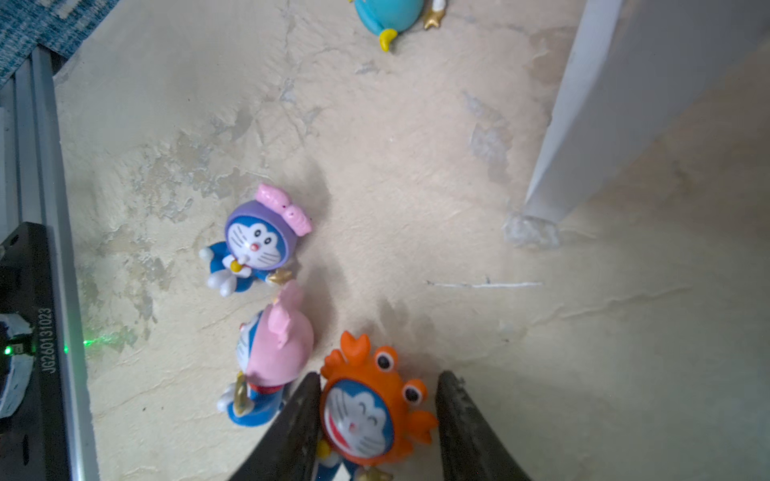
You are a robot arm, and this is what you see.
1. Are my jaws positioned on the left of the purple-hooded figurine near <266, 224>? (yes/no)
no
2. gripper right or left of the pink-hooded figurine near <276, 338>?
right
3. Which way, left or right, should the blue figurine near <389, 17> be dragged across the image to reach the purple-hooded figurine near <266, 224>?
left
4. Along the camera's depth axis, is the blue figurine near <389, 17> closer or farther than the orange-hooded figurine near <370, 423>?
farther
